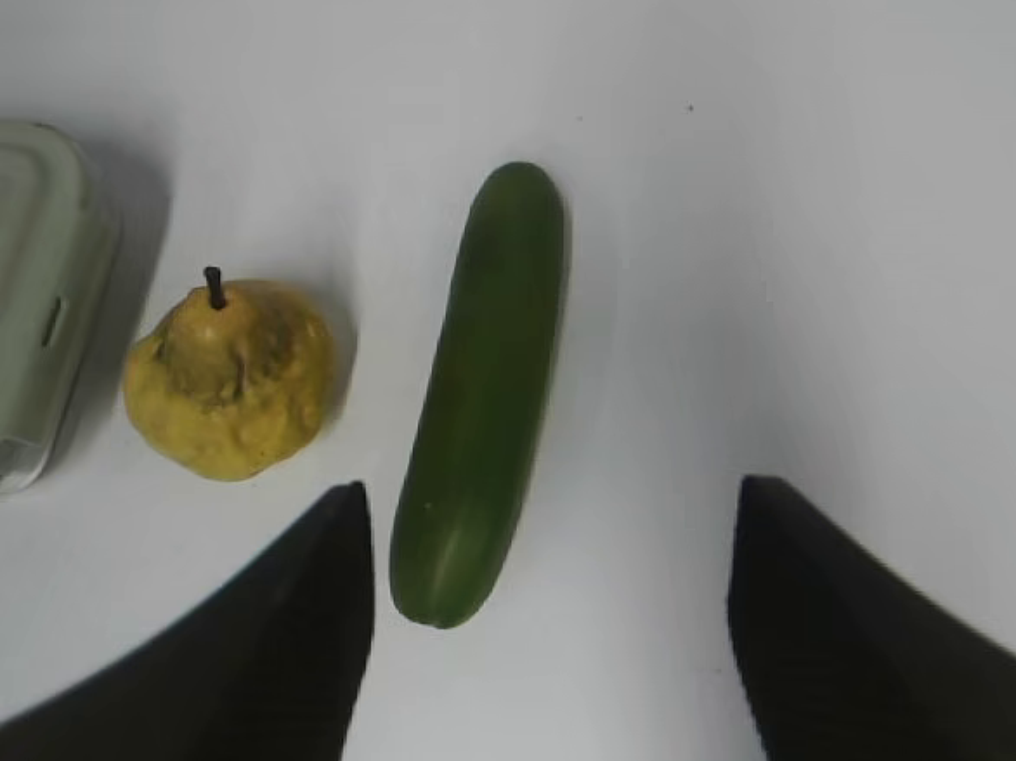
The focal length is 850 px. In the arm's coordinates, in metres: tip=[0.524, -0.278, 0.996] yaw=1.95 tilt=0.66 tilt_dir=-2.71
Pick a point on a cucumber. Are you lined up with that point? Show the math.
Cucumber: pixel (481, 392)
Where the gripper would land if lowered vertically: (564, 552)
Gap right in the image ≈ -0.029 m
Gap up in the image ≈ 0.055 m
Image right, in the arm's axes = (cos(yaw), sin(yaw)) = (cos(1.95), sin(1.95)) = (-0.370, 0.929)
Image up, in the arm's axes = (-sin(yaw), cos(yaw)) = (-0.929, -0.370)
Move = gap right * image right + gap up * image up = -0.029 * (-0.370, 0.929) + 0.055 * (-0.929, -0.370) = (-0.040, -0.047) m
Goal = tip + move = (0.524, -0.278) + (-0.040, -0.047) = (0.484, -0.325) m
Distance to move = sqrt((-0.040)^2 + (-0.047)^2) = 0.062 m
Lined up (within 0.02 m)? 0.062 >= 0.02, so no
